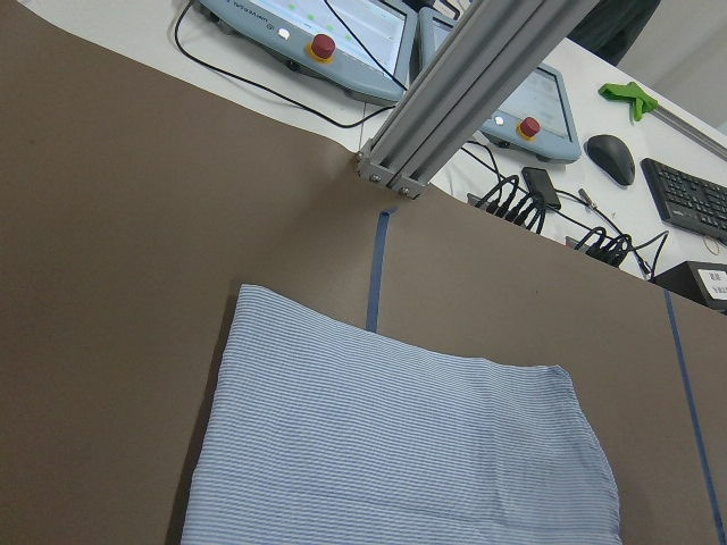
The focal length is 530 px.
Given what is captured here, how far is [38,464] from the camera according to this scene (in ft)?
0.95

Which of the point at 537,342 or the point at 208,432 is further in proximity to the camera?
the point at 537,342

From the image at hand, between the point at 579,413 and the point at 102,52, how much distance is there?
503 millimetres

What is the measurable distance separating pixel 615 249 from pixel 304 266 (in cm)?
50.5

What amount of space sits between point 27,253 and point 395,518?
301 mm

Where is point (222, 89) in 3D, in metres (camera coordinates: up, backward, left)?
(0.218, -0.617, 0.166)

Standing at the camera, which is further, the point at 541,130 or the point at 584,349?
the point at 541,130

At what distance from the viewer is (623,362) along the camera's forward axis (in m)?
0.56

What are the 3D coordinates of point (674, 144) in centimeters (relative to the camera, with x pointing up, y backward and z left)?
(28.3, -113.8, -67.0)

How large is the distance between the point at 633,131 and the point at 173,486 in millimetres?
1095

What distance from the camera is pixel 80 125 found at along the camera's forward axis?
1.296ft

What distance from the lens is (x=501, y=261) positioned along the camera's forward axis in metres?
0.55

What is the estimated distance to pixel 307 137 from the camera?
19.46 inches

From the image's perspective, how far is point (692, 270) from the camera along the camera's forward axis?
79.2 centimetres

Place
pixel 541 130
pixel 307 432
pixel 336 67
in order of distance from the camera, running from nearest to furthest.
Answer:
1. pixel 307 432
2. pixel 336 67
3. pixel 541 130

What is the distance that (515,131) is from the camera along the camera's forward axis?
80.7 centimetres

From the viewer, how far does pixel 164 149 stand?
0.42 m

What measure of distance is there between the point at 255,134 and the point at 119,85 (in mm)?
113

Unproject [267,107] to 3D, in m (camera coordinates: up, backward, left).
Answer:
(0.203, -0.636, 0.116)

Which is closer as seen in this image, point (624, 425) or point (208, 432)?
point (208, 432)

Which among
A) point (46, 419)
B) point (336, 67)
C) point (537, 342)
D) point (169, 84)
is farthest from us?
point (336, 67)

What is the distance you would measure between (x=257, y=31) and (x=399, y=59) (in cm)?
21.0

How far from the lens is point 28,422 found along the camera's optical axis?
29.6 centimetres
